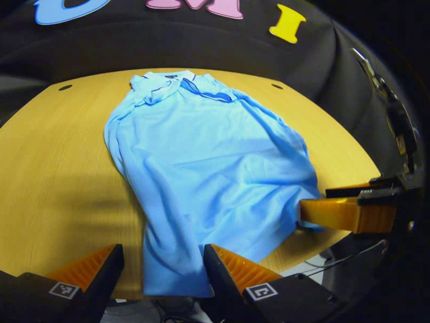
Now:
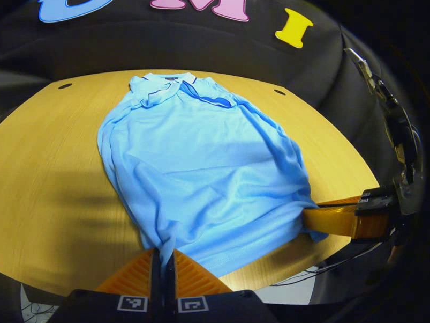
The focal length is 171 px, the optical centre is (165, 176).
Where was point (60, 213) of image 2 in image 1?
[68, 210]
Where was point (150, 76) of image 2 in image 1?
[150, 75]
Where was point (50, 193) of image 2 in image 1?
[58, 190]
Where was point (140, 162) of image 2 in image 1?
[149, 154]
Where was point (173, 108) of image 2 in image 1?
[176, 104]
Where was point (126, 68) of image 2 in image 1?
[125, 68]
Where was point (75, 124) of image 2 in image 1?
[79, 123]
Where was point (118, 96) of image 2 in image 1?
[120, 95]
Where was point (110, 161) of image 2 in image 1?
[118, 155]
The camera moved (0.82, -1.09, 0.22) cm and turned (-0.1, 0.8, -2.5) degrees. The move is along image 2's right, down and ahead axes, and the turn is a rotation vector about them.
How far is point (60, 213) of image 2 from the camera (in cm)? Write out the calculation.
In image 1: (68, 210)
Lens distortion: too large to triangulate
Estimated depth ≈ 16.4 cm
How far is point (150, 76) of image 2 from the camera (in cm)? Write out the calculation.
In image 1: (150, 75)
Lens distortion: too large to triangulate
Estimated depth ≈ 44.2 cm
